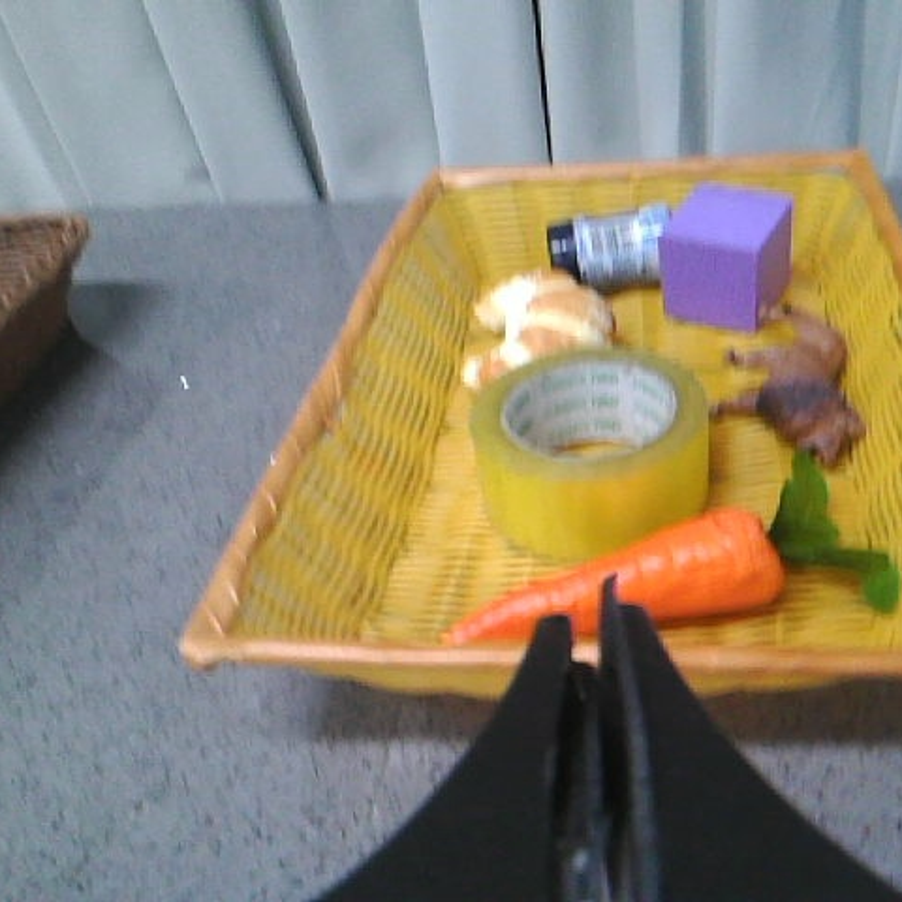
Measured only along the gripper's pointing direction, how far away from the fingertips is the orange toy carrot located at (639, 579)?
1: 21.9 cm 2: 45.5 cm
1

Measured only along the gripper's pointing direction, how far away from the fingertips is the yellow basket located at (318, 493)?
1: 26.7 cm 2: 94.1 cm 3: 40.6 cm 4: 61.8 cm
1

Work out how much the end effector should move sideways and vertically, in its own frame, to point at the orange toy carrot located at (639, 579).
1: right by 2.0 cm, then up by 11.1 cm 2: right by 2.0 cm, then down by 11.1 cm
2

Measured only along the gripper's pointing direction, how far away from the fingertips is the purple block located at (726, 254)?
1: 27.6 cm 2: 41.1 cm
2

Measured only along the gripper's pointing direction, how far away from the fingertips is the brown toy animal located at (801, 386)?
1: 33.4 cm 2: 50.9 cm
1

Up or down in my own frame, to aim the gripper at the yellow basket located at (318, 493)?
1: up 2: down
2

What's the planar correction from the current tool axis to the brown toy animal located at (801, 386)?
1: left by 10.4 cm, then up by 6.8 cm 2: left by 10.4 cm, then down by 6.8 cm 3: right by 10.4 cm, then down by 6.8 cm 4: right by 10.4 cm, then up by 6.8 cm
3

